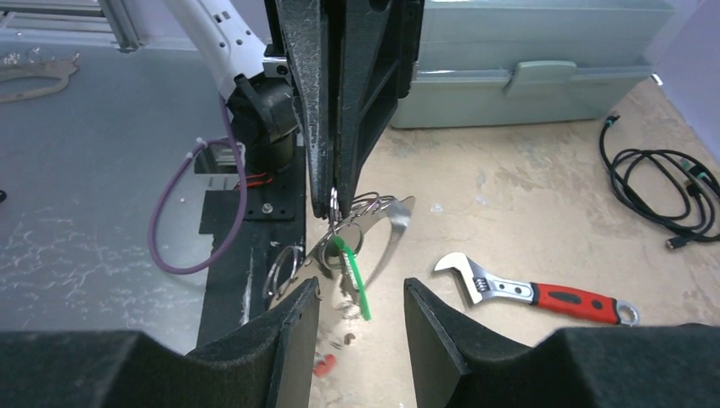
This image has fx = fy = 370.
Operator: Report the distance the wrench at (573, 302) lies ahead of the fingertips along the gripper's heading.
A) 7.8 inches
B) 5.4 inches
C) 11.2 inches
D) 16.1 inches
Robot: B
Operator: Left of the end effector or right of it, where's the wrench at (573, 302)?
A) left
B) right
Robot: B
